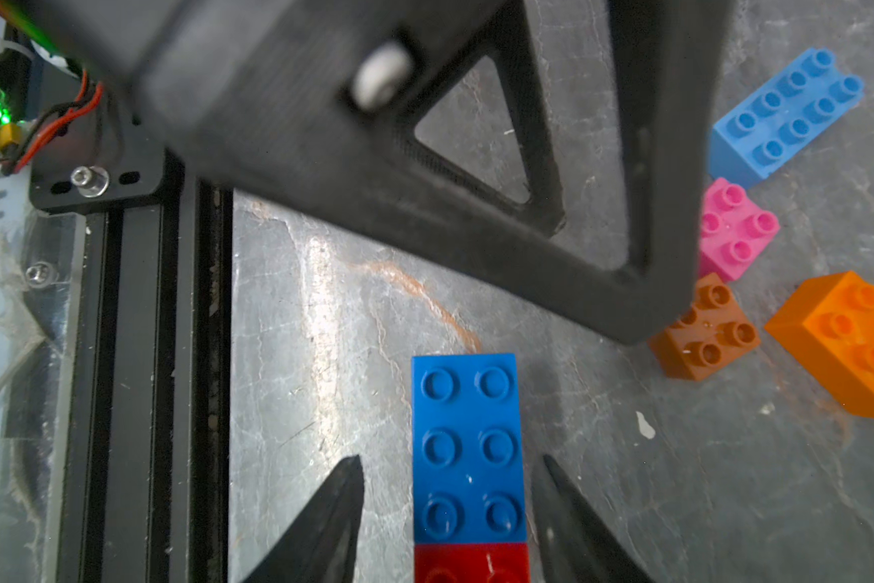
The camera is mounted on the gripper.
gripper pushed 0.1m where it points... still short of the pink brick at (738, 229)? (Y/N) N.
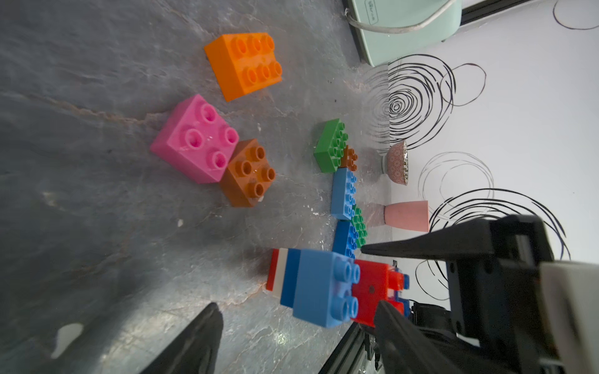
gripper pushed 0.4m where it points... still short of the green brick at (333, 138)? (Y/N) N.
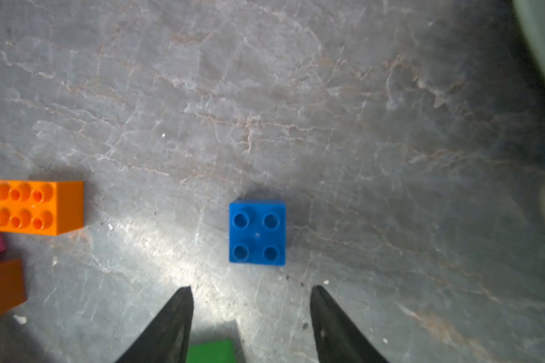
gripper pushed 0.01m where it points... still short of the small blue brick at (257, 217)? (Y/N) Y.
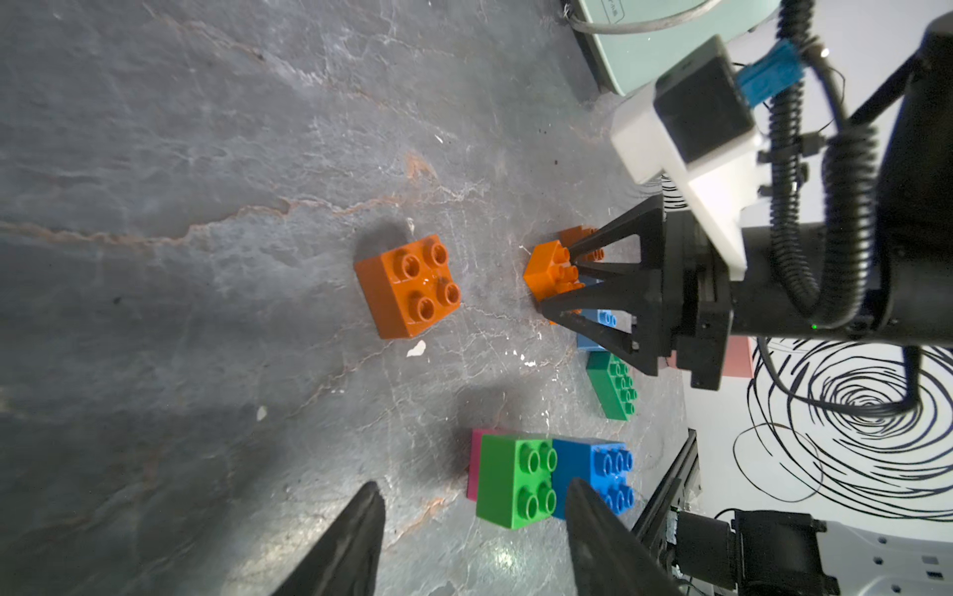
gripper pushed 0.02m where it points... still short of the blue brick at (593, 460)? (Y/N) Y.
